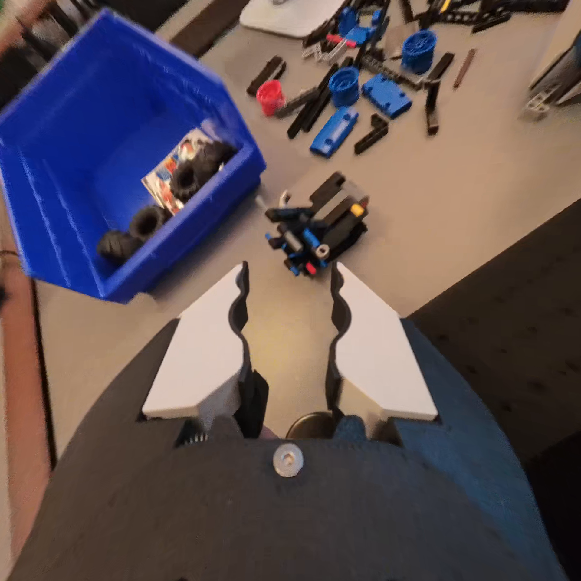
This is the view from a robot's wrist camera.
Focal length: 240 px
Q1. how far away is the surface at [145, 202] from the blue bin at [94, 141]
Give it in cm. Number only.
A1. 14.5

Q2. From where this photo was taken, how far away is the blue bin at [94, 141]? Give it in cm. Number only.
A2. 36.2

Q3. Estimate, in the real 3D scene, the distance from the surface at [395, 380] to the surface at [59, 438]. Give it in cm. Number only.
A3. 36.3

Q4. What's the length of the vector from the surface at [238, 75] to the surface at [343, 201]? Give it in cm. Number only.
A4. 30.9

Q5. camera to the surface at [406, 199] distance pls
Give it in cm. Number only.
A5. 21.8

Q6. Does the camera see the surface at [395, 380] at a greater distance than the surface at [175, 291]? True or false?
A6. False

Q7. I'd like the distance from the camera to the surface at [238, 75]. Give it in cm. Number only.
A7. 34.4

